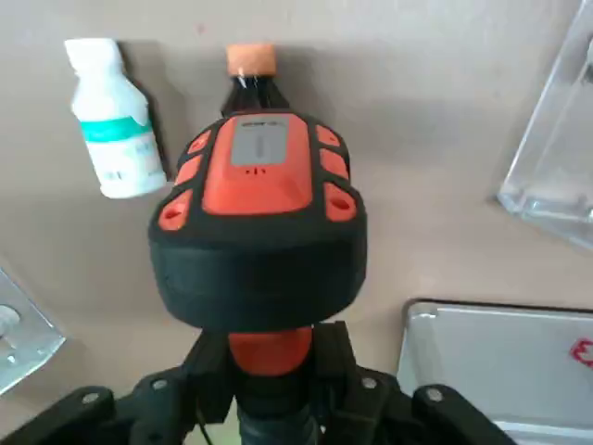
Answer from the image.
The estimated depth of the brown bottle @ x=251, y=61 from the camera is 20.4 centimetres.
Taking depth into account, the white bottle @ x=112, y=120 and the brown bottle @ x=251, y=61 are 9.7 centimetres apart.
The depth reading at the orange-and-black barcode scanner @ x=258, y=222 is 8.0 centimetres.
